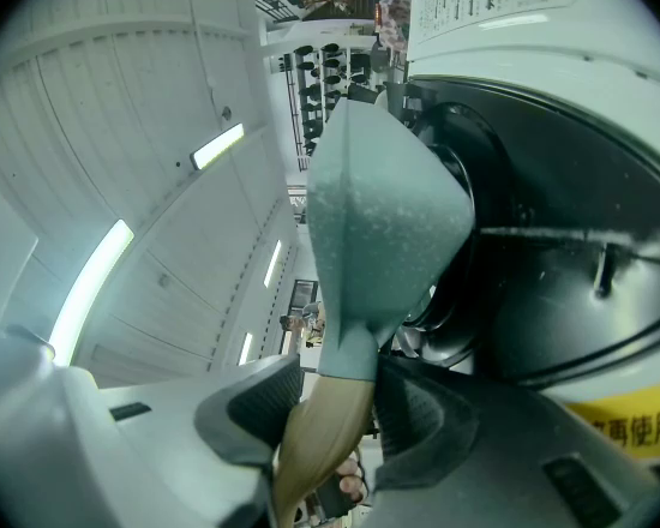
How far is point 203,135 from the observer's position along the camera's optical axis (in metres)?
1.80

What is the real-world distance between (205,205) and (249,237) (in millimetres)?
1217

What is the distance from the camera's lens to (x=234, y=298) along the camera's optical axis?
2.90m

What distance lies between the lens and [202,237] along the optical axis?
6.916 ft

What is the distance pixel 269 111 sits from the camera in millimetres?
3154

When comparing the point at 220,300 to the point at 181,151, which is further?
the point at 220,300

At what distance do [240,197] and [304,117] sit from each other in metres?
1.75

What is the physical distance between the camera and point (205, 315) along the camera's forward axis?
2204mm

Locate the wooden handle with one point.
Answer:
(310, 444)

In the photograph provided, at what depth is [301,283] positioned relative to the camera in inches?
177.88

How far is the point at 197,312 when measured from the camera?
2.05 m

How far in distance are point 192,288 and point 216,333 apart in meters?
0.85

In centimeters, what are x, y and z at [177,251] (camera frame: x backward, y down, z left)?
(-170.9, -15.1, 173.0)

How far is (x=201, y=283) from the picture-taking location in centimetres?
212.6

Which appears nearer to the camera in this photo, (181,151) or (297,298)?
(181,151)

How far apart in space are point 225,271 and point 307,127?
9.043 feet

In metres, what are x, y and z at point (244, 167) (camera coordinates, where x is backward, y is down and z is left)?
(-2.814, -1.694, 1.503)

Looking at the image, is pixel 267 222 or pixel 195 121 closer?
pixel 195 121
